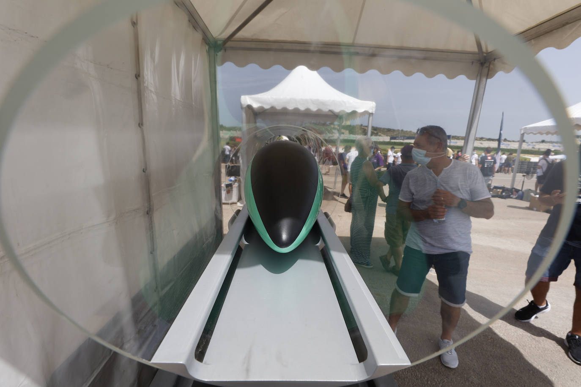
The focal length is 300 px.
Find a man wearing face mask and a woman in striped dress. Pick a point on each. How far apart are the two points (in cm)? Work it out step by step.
Man wearing face mask: at (439, 230), depth ~ 229.1 cm
Woman in striped dress: at (363, 203), depth ~ 366.5 cm
Difference in the image plane ~ 28.3 cm
Depth difference = 366.5 - 229.1 = 137.4 cm
Straight-line distance = sqrt(difference in the image plane**2 + depth difference**2) = sqrt(28.3**2 + 137.4**2) = 140.3 cm
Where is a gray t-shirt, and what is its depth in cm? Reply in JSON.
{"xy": [455, 217], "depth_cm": 219.6}
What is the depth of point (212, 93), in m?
3.970
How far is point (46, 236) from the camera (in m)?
1.653
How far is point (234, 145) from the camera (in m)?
4.123
